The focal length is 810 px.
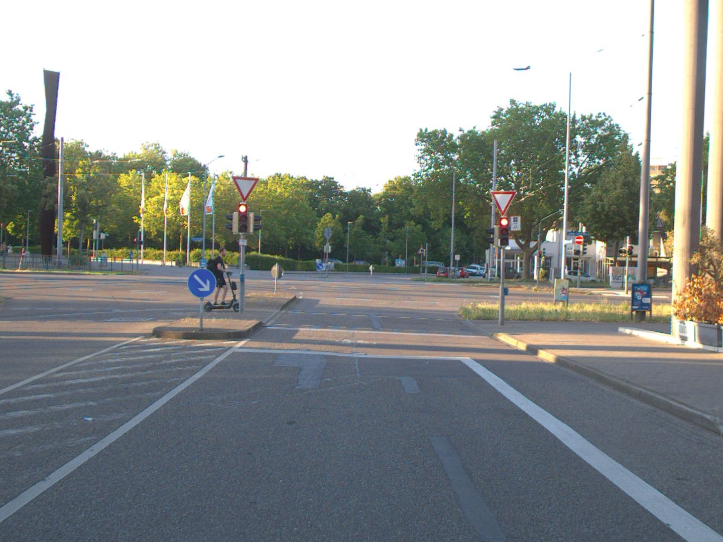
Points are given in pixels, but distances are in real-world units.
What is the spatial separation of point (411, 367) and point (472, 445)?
576cm

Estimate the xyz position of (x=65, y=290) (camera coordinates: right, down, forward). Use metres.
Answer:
(-12.45, 0.80, 34.49)

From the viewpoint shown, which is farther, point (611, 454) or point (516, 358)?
point (516, 358)

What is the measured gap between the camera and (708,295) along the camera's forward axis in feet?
54.0

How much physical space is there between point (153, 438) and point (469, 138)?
236 feet

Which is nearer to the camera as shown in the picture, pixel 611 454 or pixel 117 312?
pixel 611 454

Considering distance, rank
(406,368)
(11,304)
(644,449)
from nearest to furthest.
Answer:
(644,449) → (406,368) → (11,304)

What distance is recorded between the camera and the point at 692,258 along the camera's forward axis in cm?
1917

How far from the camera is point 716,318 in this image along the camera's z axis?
16.0 m

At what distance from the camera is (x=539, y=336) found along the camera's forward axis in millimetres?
18763

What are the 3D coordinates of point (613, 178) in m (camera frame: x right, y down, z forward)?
(21.45, -7.49, 68.32)

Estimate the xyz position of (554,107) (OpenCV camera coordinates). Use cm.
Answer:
(1784, -1441, 7461)

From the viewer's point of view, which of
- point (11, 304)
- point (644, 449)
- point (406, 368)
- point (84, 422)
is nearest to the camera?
point (644, 449)

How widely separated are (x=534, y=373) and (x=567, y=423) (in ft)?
15.4

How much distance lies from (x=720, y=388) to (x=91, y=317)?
1771 centimetres

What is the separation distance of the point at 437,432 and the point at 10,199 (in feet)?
244

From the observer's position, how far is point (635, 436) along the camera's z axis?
780 centimetres

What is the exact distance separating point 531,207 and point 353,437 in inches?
2683

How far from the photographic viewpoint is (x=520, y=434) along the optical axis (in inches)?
308

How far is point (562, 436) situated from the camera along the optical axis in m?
7.70

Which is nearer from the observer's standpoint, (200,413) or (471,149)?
(200,413)

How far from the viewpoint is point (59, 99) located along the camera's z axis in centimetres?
8086

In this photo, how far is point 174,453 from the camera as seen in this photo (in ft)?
22.6
